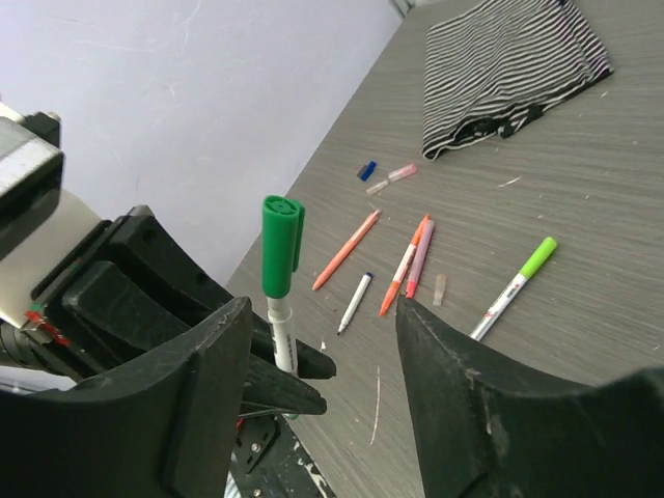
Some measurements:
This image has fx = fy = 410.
If tape were laid horizontally from the left edge of the picture, which would it reach using less tape, the green cap located at 282,213 or the lime-green cap located at 547,246?
the green cap
If I tell the robot to shift its gripper leftward in the camera frame, will that help it reach the lime-green cap located at 547,246?
no
